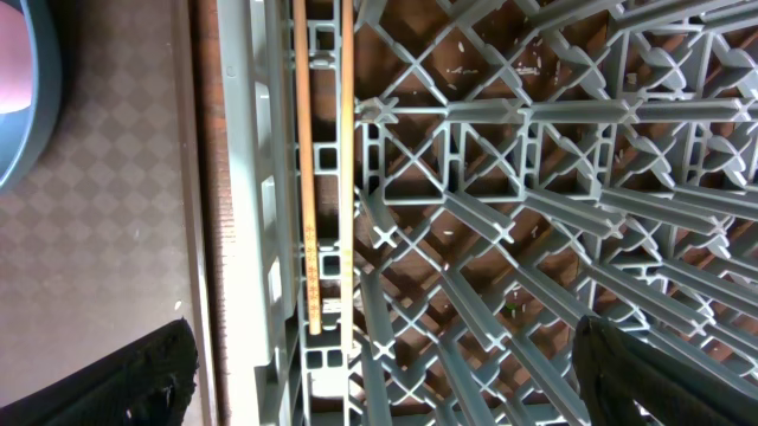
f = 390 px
The blue plate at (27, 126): lateral and vertical shift needed to align the TCP (centimetres)? Roughly is fine.
Answer:
left: 16 / up: 3
Along the tool's pointing axis, how far past the tip is the blue plate (centimetres)? Roughly is fine. Digits only.
Answer:
10
